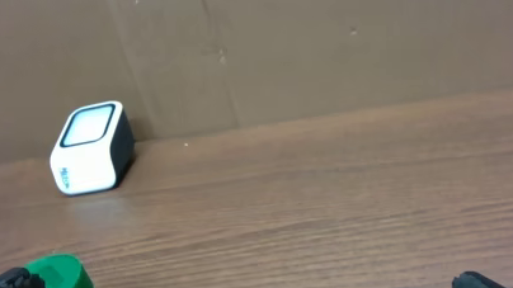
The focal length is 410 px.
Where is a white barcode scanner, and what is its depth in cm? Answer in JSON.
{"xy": [93, 152], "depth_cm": 55.0}
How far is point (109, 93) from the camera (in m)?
0.677
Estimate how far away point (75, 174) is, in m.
0.558
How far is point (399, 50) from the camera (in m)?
0.567
